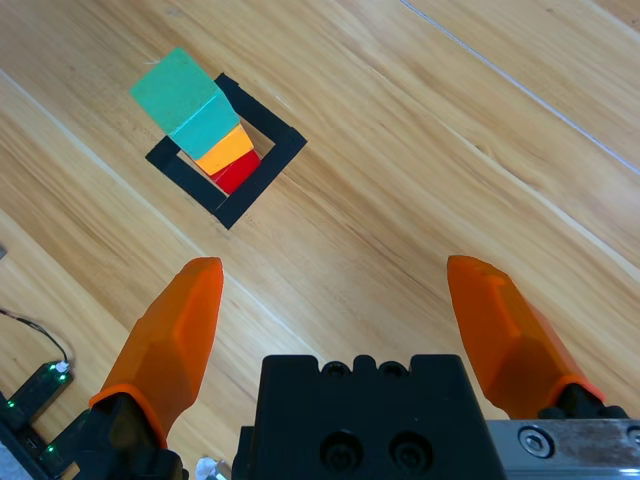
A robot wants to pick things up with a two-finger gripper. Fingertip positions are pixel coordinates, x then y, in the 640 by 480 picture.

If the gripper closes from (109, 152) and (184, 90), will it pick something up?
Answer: No

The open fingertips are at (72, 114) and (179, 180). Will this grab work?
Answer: No

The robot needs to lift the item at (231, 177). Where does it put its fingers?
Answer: [[159, 148], [232, 85]]

